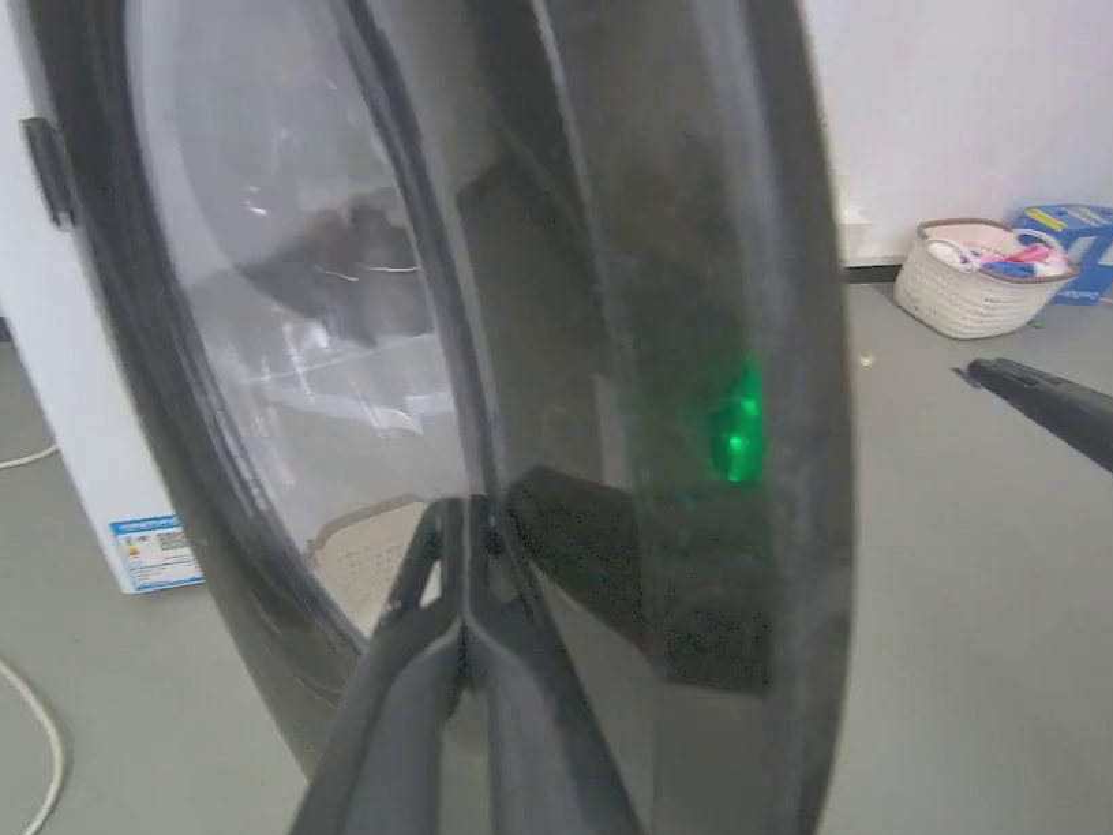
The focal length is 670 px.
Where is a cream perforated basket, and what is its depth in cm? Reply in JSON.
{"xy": [973, 302], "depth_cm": 125.4}
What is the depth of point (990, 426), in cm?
111.1
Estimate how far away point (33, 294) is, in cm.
45.0
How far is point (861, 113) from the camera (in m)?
1.140
